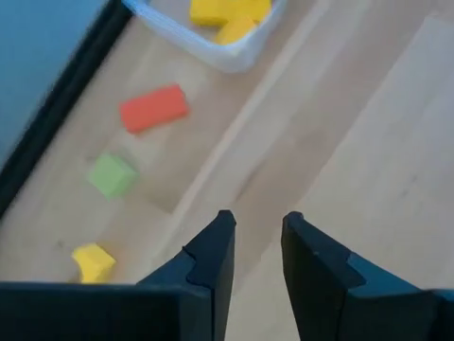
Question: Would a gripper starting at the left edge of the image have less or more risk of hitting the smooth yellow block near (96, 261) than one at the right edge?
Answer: more

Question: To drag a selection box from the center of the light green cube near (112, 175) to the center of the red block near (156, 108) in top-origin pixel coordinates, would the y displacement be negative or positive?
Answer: negative

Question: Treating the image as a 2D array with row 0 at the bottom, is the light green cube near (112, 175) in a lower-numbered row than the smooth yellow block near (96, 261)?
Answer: no

